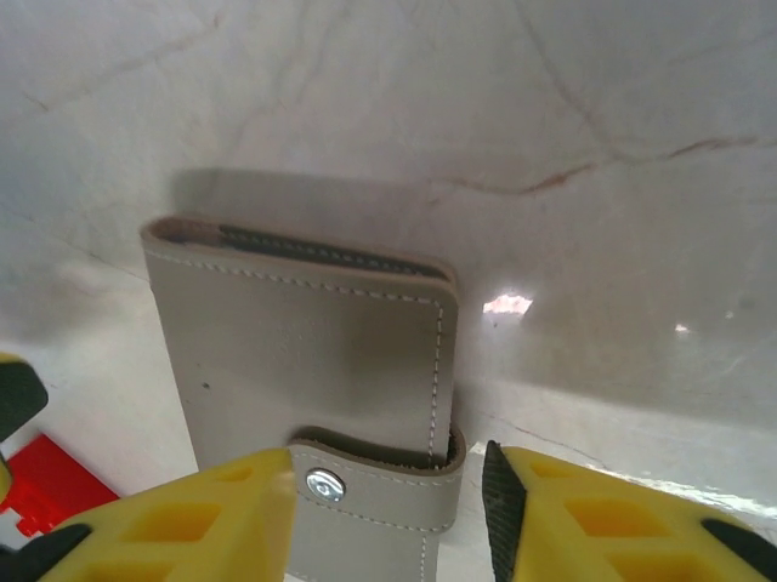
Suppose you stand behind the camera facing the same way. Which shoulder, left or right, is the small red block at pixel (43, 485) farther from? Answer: right
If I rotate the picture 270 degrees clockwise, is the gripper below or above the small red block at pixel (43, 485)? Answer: above
